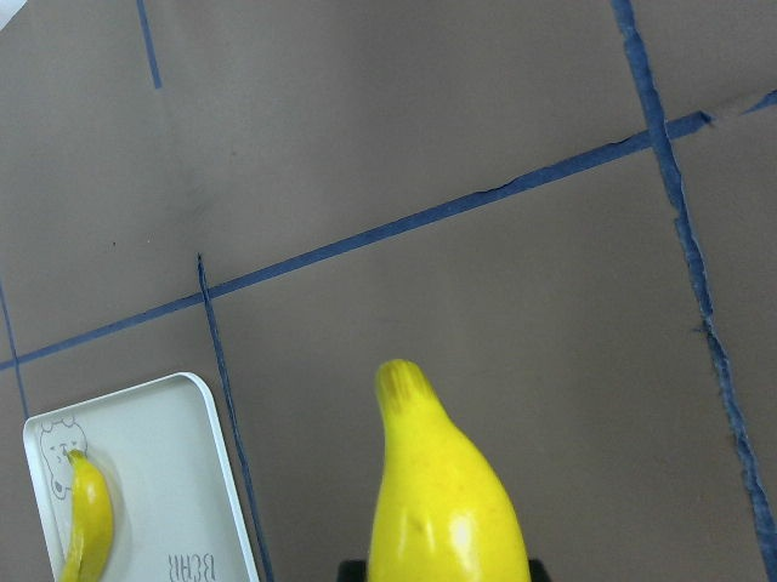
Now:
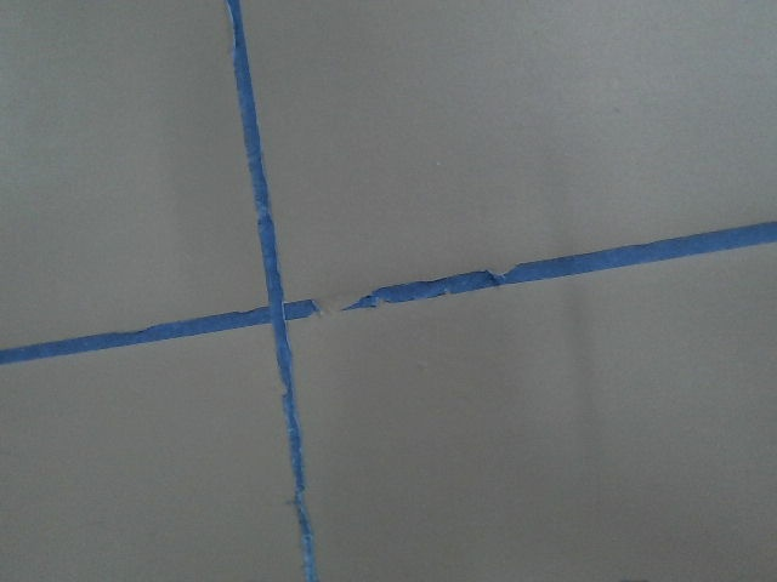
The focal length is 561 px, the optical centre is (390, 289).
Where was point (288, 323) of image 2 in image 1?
[673, 142]
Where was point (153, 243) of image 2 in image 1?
[508, 97]
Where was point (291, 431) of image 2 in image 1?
[690, 254]
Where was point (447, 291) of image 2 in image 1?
out of view
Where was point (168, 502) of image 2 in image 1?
[554, 345]
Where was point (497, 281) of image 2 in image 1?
out of view
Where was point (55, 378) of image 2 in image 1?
[425, 247]
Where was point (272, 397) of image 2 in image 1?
[662, 223]
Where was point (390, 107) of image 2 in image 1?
out of view
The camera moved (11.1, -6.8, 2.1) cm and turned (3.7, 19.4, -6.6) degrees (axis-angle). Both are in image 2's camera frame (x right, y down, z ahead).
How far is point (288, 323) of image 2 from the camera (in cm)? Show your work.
Match in image 1: (673, 142)
Lens distortion: small
Corrected for the turn = (673, 142) rotated by (-3.7, -19.4, 6.6) degrees = (472, 213)
Shift in x = 472 - 288 = 184 px
Pixels from centre = 472 - 390 = 82 px
Depth = (focal length · move right - pixels from centre · move ahead) / shift = (561 · 11.1 - 82 · 2.1) / 184 = (6227.1 - 172.2) / 184 = 6054.9 / 184 = 32.9 cm
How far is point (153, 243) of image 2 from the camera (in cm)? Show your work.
Match in image 1: (508, 97)
Lens distortion: small
Corrected for the turn = (508, 97) rotated by (-3.7, -19.4, 6.6) degrees = (334, 143)
Shift in x = 334 - 153 = 181 px
Pixels from centre = 334 - 390 = -56 px
Depth = (focal length · move right - pixels from centre · move ahead) / shift = (561 · 11.1 - (-56) · 2.1) / 181 = (6227.1 - (-117.6)) / 181 = 6344.7 / 181 = 35.1 cm
